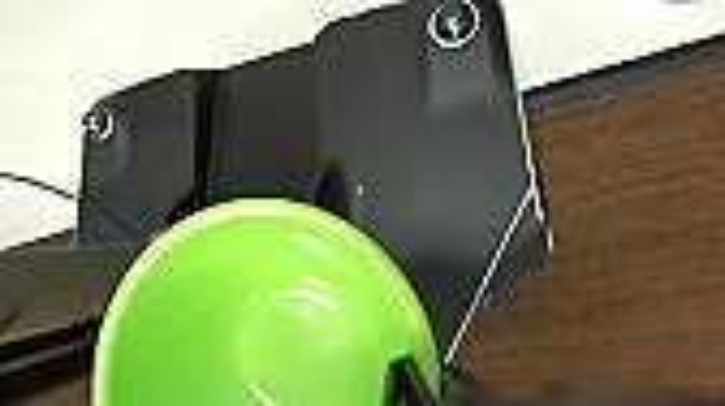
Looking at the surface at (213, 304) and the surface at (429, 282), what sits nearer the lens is the surface at (213, 304).
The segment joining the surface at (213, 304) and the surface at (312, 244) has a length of 5.8 cm.
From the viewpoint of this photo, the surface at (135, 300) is 16.6 cm away.
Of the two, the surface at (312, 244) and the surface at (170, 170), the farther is the surface at (170, 170).
